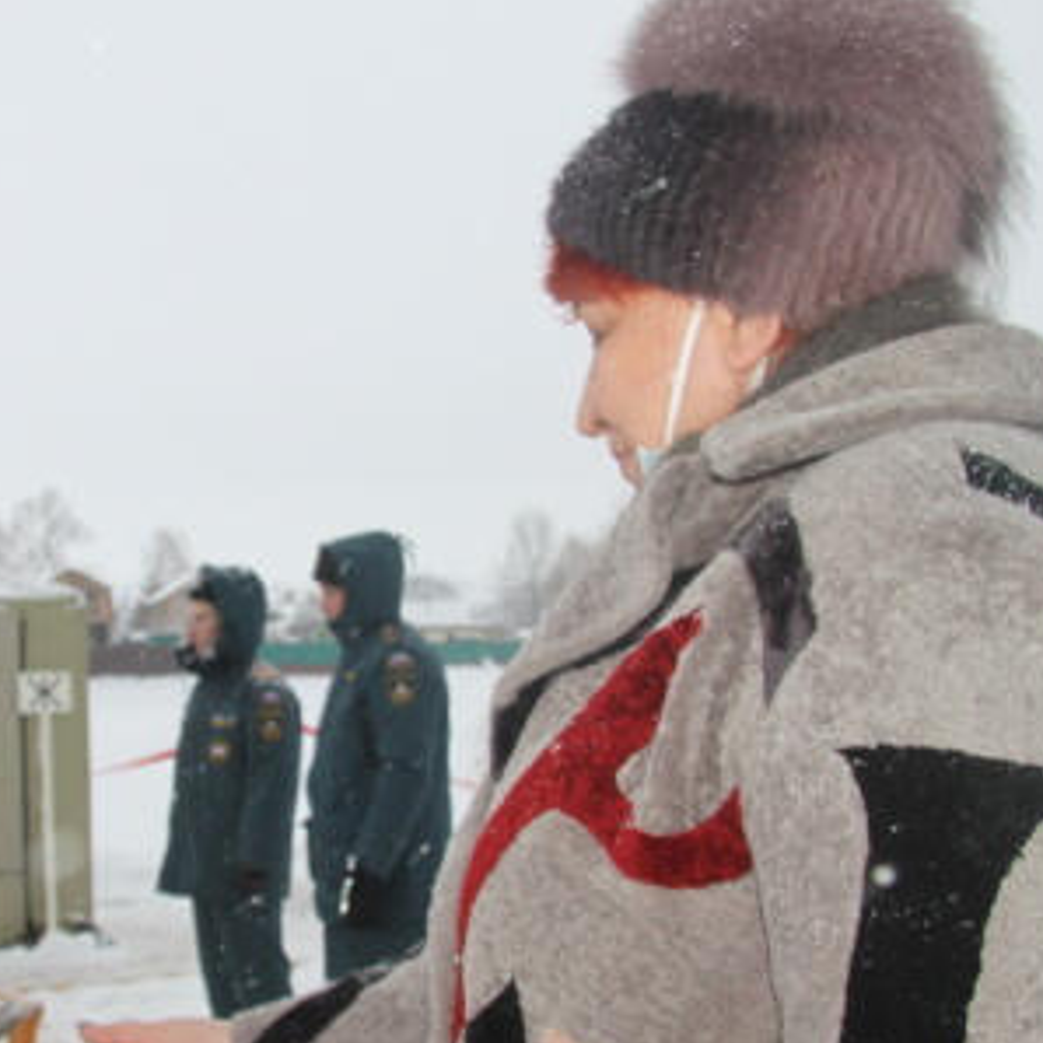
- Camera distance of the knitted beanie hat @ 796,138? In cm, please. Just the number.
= 113.5
